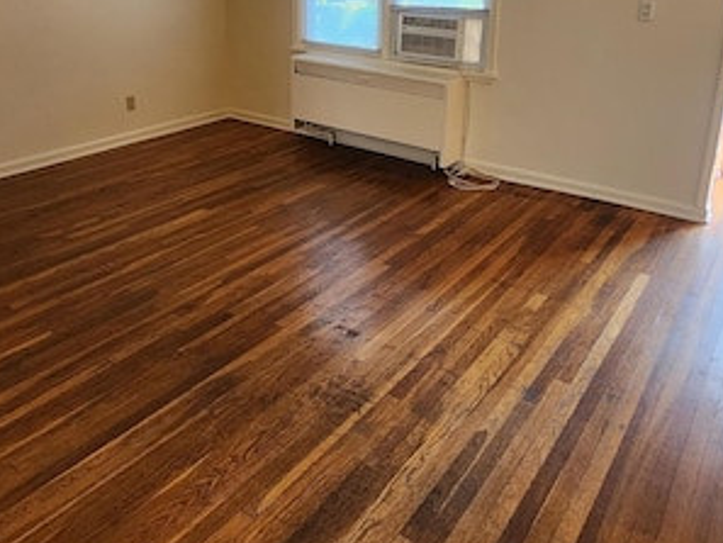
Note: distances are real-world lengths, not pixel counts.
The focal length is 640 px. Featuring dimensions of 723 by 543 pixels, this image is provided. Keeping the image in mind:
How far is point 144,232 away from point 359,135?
1941 millimetres

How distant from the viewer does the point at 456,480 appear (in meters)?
2.10

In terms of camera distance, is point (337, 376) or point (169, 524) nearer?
point (169, 524)

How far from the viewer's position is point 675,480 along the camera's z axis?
210 centimetres

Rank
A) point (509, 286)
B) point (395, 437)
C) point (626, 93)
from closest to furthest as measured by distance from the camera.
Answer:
point (395, 437) < point (509, 286) < point (626, 93)

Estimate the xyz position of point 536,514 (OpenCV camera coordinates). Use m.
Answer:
(0.50, 0.66, 1.99)

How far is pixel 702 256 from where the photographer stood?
3416 millimetres

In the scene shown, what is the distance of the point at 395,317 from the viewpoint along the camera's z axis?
9.48 ft

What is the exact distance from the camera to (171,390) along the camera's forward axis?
2432 millimetres

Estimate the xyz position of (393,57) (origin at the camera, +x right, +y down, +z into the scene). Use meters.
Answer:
(0.24, -1.64, 4.60)

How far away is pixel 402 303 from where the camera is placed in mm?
2994

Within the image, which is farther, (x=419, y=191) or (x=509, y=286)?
(x=419, y=191)

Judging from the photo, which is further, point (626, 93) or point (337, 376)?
point (626, 93)

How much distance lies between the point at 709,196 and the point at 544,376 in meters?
2.08

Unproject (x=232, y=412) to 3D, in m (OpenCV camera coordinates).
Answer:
(-0.44, 0.45, 2.34)

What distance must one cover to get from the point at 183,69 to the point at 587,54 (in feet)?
11.0

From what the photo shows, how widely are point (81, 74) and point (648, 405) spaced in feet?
14.0

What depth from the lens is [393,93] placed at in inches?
176

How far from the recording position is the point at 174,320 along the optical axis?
111 inches

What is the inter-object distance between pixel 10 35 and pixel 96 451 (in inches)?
127

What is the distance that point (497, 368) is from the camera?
2.58m

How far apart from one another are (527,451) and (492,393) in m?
0.29

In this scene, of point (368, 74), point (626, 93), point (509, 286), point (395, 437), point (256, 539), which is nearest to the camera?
point (256, 539)
